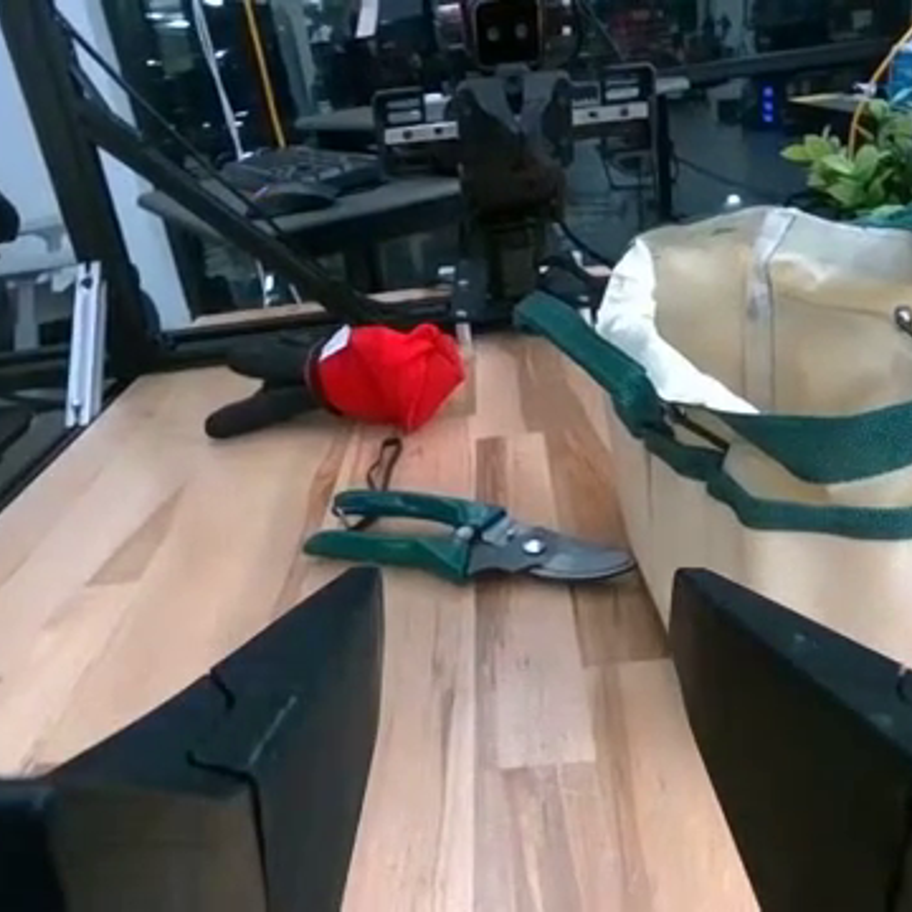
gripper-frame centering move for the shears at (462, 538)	1.2 cm left / 12.5 cm down
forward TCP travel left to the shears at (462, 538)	27.6 cm
